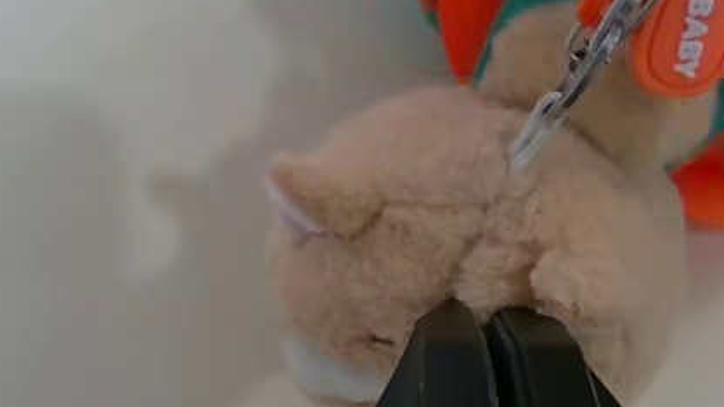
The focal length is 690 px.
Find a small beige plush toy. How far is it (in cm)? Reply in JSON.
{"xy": [406, 215], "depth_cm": 9.7}
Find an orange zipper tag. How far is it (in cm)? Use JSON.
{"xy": [686, 42], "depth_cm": 8.5}
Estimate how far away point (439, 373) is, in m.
0.072
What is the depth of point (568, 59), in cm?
10.2
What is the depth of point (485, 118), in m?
0.102
